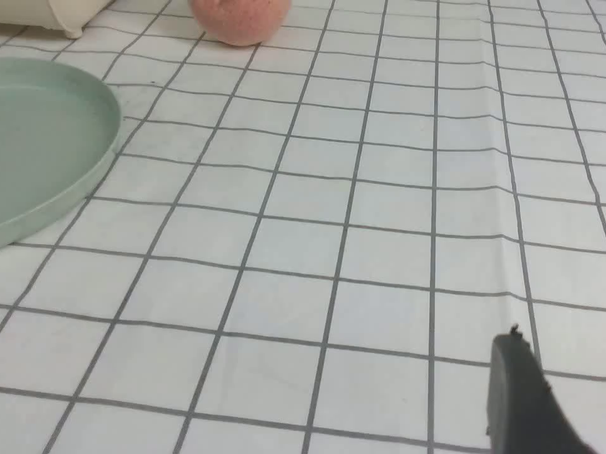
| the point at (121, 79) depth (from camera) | 17.3in |
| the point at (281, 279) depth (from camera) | 11.3in |
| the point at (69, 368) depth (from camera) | 10.0in |
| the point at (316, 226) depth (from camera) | 12.4in |
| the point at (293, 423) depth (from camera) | 9.0in |
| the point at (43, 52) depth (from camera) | 18.6in |
